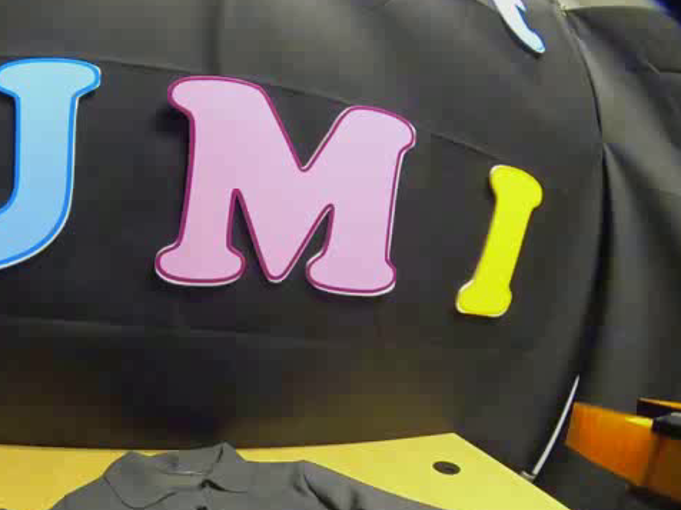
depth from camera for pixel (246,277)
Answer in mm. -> 596
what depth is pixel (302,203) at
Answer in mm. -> 610
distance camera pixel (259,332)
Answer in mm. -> 627
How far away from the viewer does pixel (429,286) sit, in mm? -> 753
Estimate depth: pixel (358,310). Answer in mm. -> 695
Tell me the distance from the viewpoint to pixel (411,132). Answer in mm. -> 682
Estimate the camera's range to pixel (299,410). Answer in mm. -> 711
